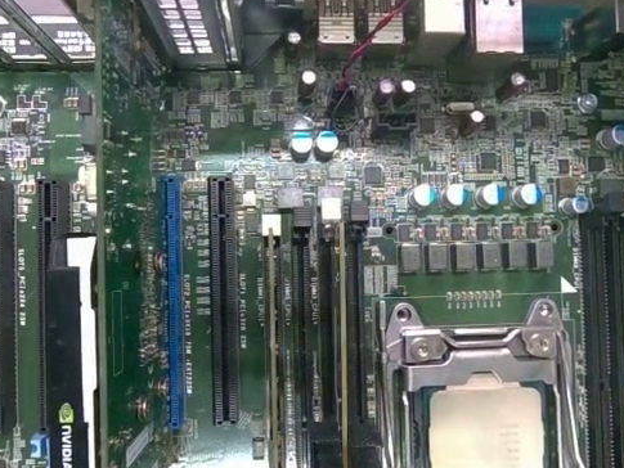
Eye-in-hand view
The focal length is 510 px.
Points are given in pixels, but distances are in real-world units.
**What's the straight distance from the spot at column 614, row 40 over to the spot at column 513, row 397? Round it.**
about 14 cm

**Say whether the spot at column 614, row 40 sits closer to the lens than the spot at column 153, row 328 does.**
nope

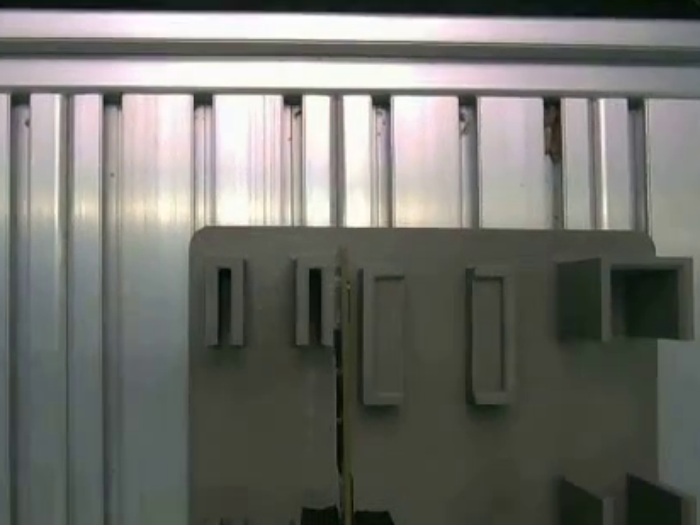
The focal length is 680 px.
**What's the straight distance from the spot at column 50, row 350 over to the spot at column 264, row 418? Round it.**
about 10 cm

